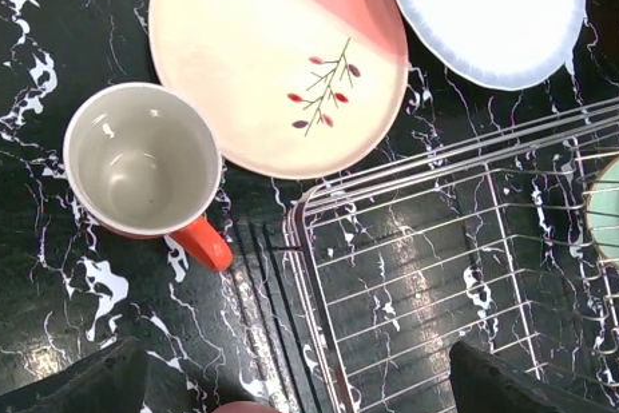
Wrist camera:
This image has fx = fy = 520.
> which direction does the rack at pixel (428, 250) need to be dragged to reach the orange mug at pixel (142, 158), right or left?
Left
> Should the orange mug go down or up in the frame in order to reach the rack at pixel (428, 250)?
Down
